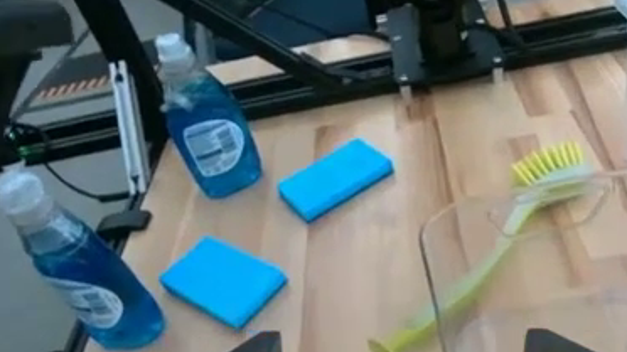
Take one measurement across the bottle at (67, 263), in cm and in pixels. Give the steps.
True size ≈ 4.8 cm
Edges: (48, 280), (100, 238)
Size in pixels = √((100 − 48)² + (280 − 238)²) = 67 px
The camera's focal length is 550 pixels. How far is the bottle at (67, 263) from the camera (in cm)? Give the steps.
Distance = focal length × true size ÷ size in pixels = 550 × 4.8 ÷ 67 = 39.4 cm
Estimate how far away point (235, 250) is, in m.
0.50
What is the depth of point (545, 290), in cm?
41.1
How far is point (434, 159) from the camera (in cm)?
55.1
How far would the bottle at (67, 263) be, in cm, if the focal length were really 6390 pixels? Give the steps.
Distance = focal length × true size ÷ size in pixels = 6390 × 4.8 ÷ 67 = 457.8 cm
